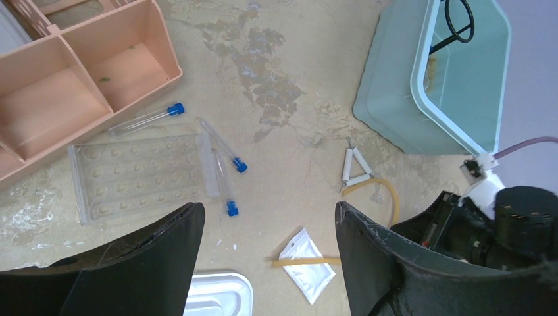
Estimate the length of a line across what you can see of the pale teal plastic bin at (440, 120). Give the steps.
True size ~ 23.4 cm
Edges: (365, 67), (504, 83)
Size in the image = sqrt((504 - 365)**2 + (83 - 67)**2) = 140 px
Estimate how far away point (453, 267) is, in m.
0.07
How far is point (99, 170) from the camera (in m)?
0.29
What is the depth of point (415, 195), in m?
0.56
